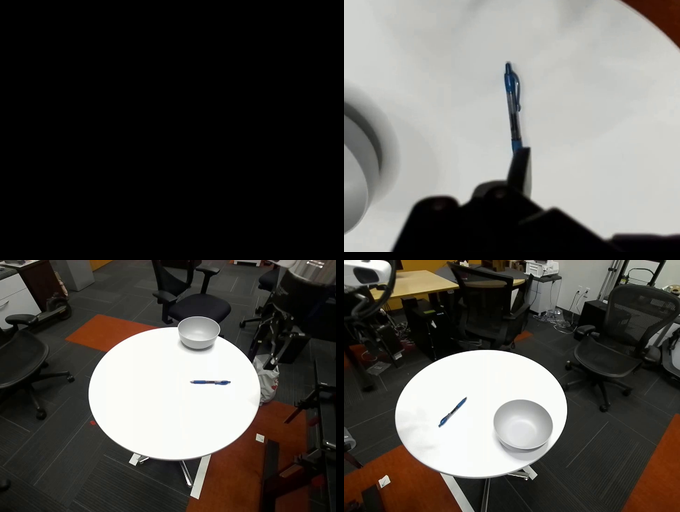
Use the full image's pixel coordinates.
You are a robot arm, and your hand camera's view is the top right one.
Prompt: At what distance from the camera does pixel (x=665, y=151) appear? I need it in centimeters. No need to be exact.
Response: ~39 cm

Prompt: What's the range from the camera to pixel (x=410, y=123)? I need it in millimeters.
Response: ~424 mm

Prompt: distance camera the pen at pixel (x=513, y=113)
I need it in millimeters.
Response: ~389 mm

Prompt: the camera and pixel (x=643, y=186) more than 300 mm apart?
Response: yes

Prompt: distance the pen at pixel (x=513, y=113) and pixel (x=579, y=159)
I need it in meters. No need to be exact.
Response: ~0.10 m

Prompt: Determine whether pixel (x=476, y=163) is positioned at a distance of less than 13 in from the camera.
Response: no

